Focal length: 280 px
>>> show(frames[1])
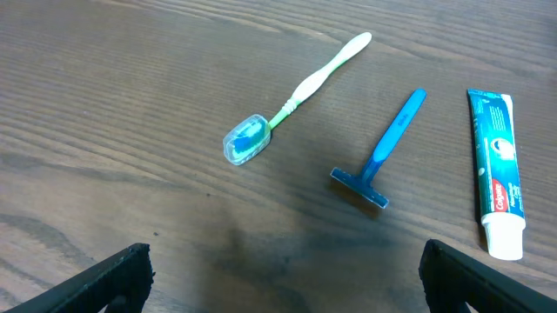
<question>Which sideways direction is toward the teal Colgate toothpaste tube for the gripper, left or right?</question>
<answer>Right</answer>
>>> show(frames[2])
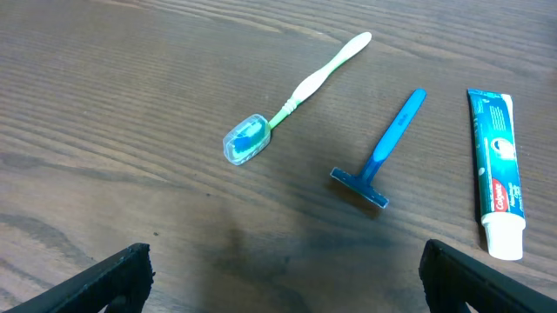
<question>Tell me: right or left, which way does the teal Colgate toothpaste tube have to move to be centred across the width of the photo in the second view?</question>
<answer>Left</answer>
